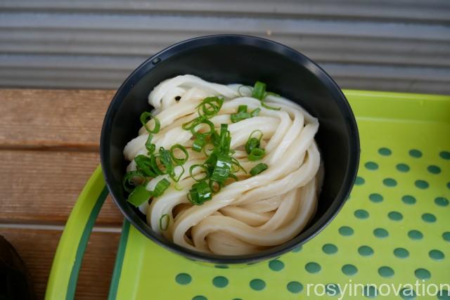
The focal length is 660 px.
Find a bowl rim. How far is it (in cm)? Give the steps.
Position in the image: (268, 47)
Edges: (117, 91), (349, 192)
Size in pixels = √((349 − 117)² + (192 − 91)²) = 253 px
Actual size ≈ 14.0 cm
Distance = focal length × actual size / size in pixels = 660 × 14.0 / 253 = 36.5 cm
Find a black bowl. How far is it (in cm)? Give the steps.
Position in the image: (241, 71)
Edges: (108, 109), (357, 132)
Size in pixels = √((357 − 108)² + (132 − 109)²) = 250 px
Actual size ≈ 14.7 cm
Distance = focal length × actual size / size in pixels = 660 × 14.7 / 250 = 38.8 cm
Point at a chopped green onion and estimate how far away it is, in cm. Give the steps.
Position in the image: (221, 168)
Edges: (217, 181), (226, 155)
Size in pixels = √((226 − 217)² + (181 − 155)²) = 28 px
Actual size ≈ 1.5 cm
Distance = focal length × actual size / size in pixels = 660 × 1.5 / 28 = 35.4 cm
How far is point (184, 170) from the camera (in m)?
0.38
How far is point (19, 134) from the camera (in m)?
0.50
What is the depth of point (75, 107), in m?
0.51
